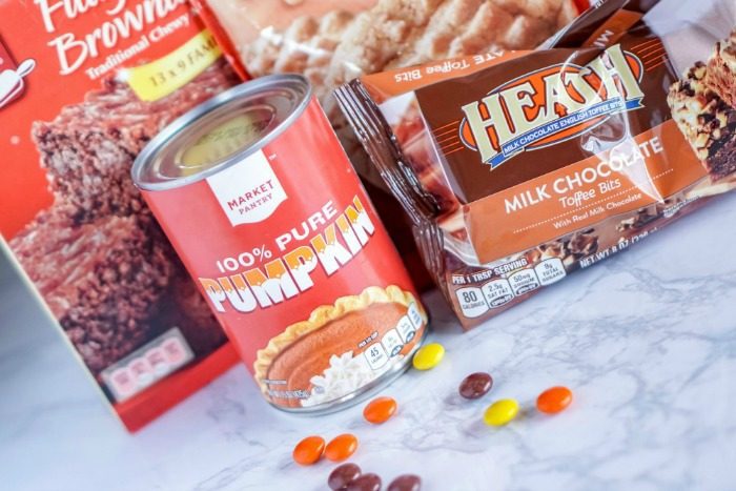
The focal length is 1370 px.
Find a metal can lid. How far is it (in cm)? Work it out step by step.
Pixel: (222, 131)
Edge pixels: (134, 180), (308, 83)
Size in pixels = sqrt((308 - 134)^2 + (180 - 83)^2) = 199 px
Real size ≈ 7.4 cm
Depth = focal length * real size / size in pixels = 1370 * 7.4 / 199 = 50.9 cm
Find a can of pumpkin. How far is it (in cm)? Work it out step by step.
Pixel: (284, 245)
Edge pixels: (205, 103), (366, 393)
Size in pixels = sqrt((366 - 205)^2 + (393 - 103)^2) = 332 px
Real size ≈ 12.0 cm
Depth = focal length * real size / size in pixels = 1370 * 12.0 / 332 = 49.5 cm
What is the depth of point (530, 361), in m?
0.487
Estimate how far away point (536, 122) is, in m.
0.507
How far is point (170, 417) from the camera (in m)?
0.548
